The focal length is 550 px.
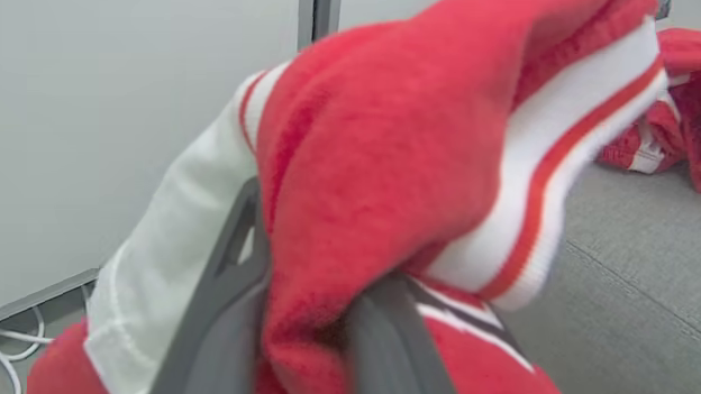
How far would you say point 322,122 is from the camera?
8.2 centimetres

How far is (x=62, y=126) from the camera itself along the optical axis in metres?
0.572

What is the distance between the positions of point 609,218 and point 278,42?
0.463 m

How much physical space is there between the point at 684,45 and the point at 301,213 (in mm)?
415

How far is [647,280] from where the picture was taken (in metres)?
0.383

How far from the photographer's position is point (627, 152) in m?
0.434

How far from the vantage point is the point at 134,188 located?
0.675 m

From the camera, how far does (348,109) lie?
8.1 cm

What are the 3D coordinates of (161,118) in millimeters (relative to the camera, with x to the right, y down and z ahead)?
(-231, -96, 650)

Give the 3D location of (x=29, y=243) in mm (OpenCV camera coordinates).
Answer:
(-375, 55, 618)

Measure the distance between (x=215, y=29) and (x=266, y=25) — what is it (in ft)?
0.244

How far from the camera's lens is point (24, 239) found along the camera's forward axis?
61.1 centimetres

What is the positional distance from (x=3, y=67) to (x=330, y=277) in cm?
55.9

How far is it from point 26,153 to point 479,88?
23.71 inches

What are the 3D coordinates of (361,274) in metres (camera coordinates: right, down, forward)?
(0.001, 0.011, 0.078)

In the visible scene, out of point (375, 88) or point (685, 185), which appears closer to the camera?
point (375, 88)

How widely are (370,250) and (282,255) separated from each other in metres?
0.013

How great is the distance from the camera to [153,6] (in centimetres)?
56.9

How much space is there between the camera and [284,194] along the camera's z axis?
8.4 cm
